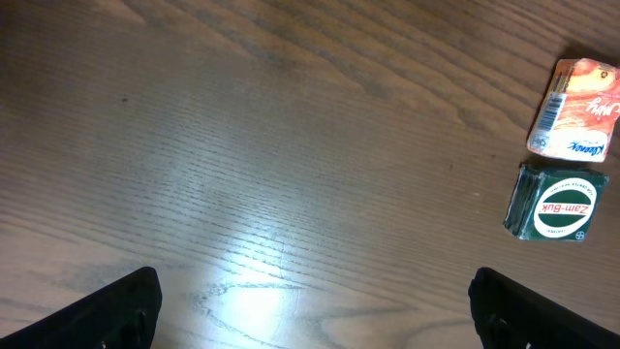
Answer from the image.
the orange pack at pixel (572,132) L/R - right
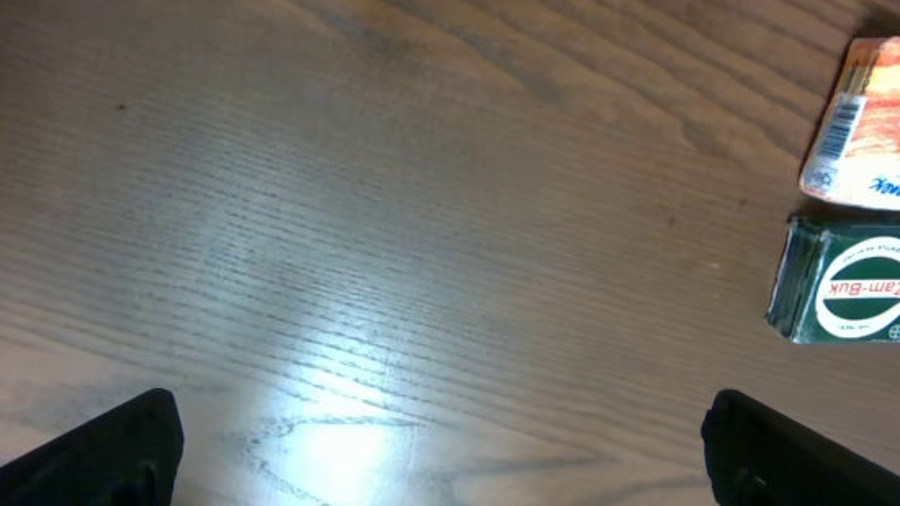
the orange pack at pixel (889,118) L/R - right
